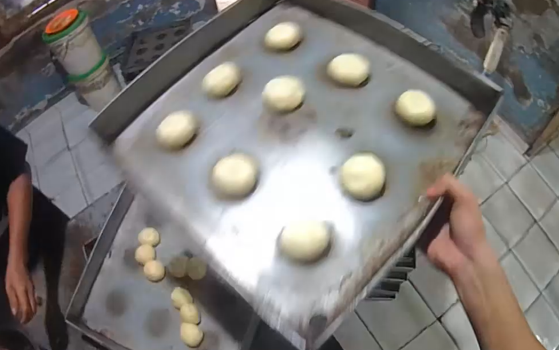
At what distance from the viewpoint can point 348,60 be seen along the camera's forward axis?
532mm

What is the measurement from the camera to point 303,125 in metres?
0.502

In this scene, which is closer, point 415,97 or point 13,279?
point 415,97

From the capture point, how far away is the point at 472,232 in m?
0.354

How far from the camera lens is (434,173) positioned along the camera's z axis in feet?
1.470

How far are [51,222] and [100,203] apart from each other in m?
0.230

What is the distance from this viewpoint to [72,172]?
79.33 inches

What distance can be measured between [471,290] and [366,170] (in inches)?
7.40

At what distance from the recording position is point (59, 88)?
7.001 feet

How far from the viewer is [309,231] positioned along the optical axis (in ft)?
1.317

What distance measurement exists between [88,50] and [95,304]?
166.2cm

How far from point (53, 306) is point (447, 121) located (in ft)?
3.425

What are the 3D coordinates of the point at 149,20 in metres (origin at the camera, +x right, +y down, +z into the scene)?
(-0.890, -1.114, 2.227)

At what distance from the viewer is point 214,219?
0.458 metres

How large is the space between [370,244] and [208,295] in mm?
473

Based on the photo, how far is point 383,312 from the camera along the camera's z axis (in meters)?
1.422

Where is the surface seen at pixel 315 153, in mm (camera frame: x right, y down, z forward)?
(49, -30, 483)

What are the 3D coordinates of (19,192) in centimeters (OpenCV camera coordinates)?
(-62.9, 1.2, 69.9)

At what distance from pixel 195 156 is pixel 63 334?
0.702 metres
